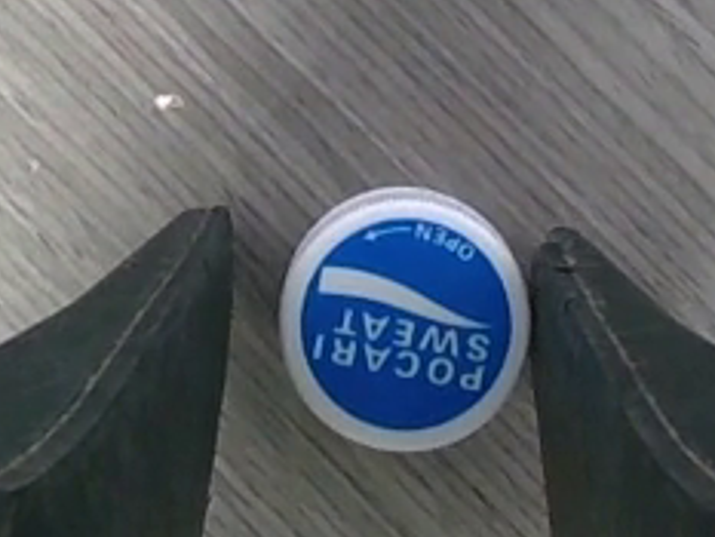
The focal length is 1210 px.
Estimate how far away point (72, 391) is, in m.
0.090
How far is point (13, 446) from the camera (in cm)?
7.8
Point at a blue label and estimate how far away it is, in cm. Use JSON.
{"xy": [403, 320], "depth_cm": 13.6}
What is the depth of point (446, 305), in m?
0.136
